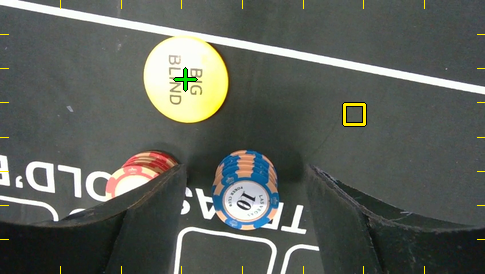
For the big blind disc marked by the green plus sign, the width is 4.8 centimetres.
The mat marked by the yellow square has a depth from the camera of 14.9 centimetres.
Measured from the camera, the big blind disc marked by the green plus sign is 14.1 centimetres away.
